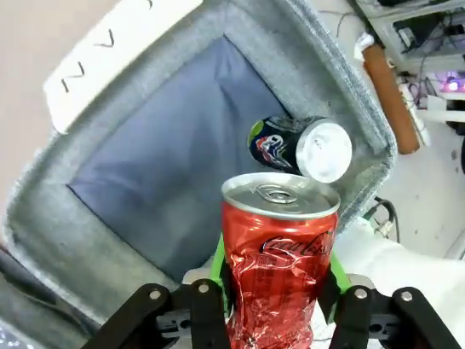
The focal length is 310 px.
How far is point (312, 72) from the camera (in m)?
0.315
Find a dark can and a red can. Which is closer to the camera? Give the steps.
Dark can: pixel (311, 148), depth ≈ 26.1 cm
Red can: pixel (280, 218), depth ≈ 11.2 cm
Comparison: 11.2 < 26.1
Closer to the camera: red can
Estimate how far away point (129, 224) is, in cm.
30.0
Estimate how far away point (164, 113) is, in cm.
30.0
